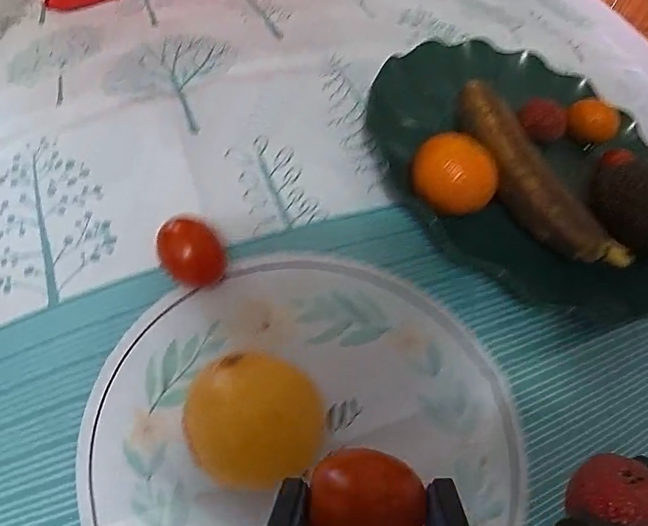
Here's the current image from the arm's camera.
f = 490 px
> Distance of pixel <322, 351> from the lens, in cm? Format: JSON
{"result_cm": 21.8}
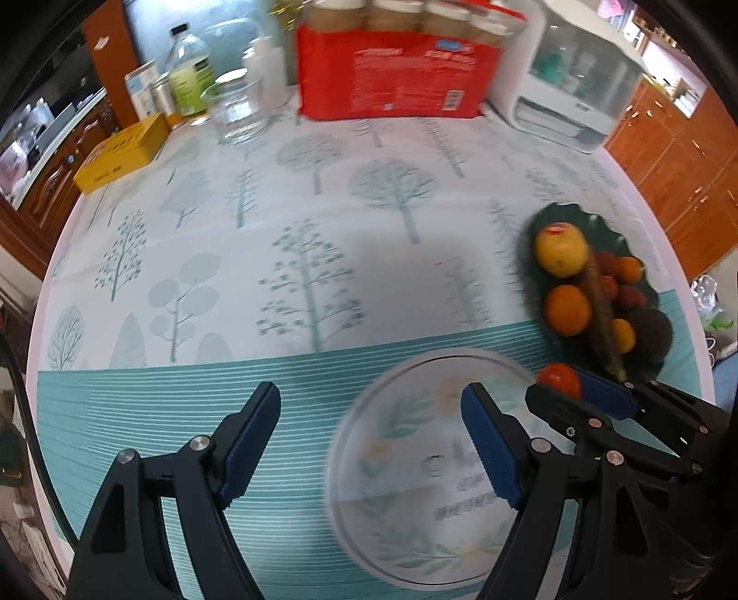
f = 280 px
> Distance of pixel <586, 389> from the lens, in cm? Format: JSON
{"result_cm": 12.8}
